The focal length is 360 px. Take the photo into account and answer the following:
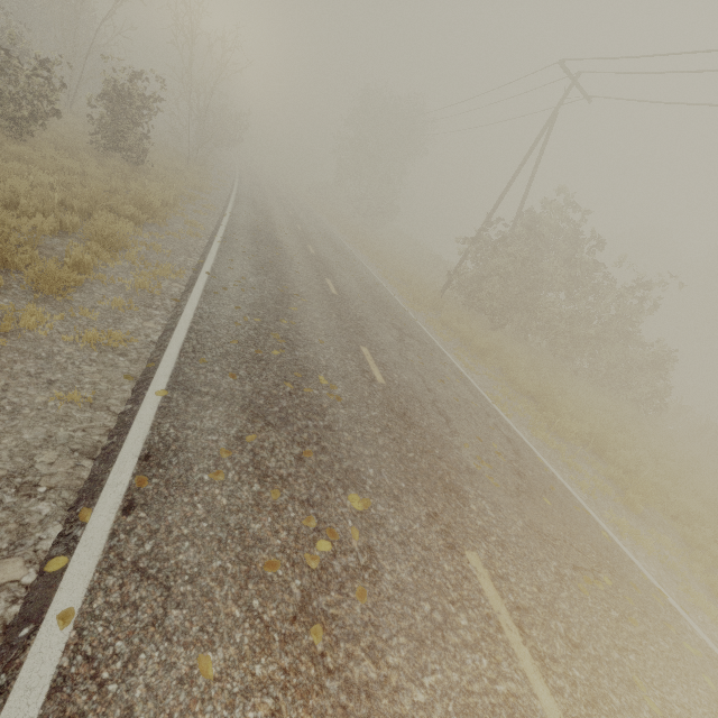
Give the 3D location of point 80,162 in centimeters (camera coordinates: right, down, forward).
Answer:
(-911, -643, 1173)

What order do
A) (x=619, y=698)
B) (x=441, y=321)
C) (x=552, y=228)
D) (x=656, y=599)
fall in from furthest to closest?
(x=552, y=228) > (x=441, y=321) > (x=656, y=599) > (x=619, y=698)

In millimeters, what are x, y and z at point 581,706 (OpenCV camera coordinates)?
(1909, 2977, 3078)

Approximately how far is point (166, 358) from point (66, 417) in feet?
4.83

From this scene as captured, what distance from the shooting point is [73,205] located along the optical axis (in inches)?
327

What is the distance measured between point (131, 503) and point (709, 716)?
5.99 metres

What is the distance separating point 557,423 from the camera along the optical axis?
379 inches

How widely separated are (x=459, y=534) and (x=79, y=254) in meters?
7.28

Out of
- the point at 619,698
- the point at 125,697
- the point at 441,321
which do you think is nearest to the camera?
the point at 125,697

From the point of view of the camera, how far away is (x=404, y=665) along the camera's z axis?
2.76 metres

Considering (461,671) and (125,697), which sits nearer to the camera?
(125,697)

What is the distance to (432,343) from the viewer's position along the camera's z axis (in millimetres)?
11461

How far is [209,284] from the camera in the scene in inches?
308

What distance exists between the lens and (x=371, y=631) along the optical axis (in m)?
2.88

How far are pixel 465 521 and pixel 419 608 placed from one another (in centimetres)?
152

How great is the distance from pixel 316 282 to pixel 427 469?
25.8 ft

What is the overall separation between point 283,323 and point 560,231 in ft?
58.3

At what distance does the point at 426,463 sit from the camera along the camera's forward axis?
5234 mm

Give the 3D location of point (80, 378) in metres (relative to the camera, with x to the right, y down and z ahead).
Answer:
(-3.25, 0.23, 4.18)

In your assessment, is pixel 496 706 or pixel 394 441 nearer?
pixel 496 706

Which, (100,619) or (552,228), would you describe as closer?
(100,619)

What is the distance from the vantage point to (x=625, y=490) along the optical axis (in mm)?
8023

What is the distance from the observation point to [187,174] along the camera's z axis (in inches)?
729
